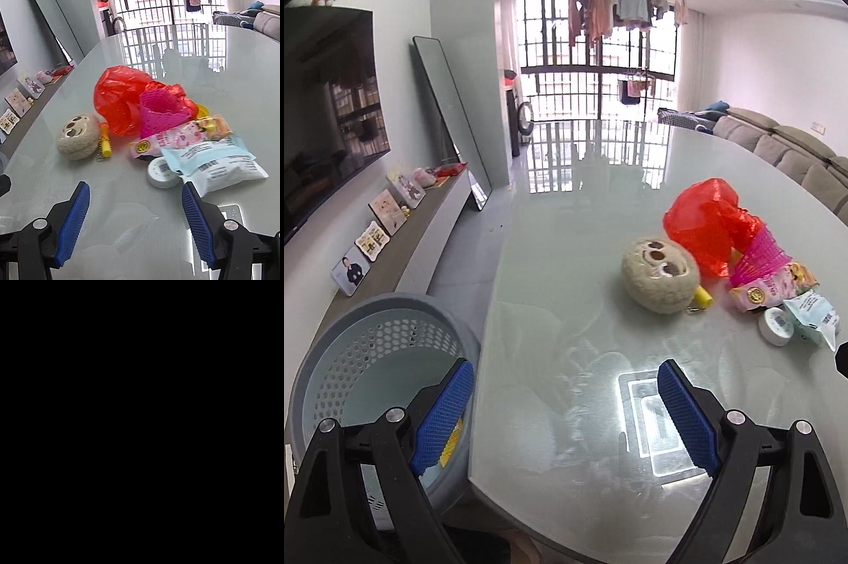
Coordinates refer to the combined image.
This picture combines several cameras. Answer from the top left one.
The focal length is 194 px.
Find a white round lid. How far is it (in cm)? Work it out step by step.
Position in the image: (161, 176)
Opposite edges: (150, 161), (171, 188)
Size in the image = sqrt((171 - 150)**2 + (188 - 161)**2) = 34 px
True size ~ 3.9 cm
Distance = focal length * true size / size in the image = 194 * 3.9 / 34 = 22.3 cm
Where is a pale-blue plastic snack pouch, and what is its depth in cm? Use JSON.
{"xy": [213, 164], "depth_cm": 17.3}
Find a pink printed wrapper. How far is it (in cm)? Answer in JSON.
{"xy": [181, 138], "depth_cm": 22.5}
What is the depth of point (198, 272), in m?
0.14
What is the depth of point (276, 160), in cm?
20.2
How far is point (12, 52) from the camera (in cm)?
110.8
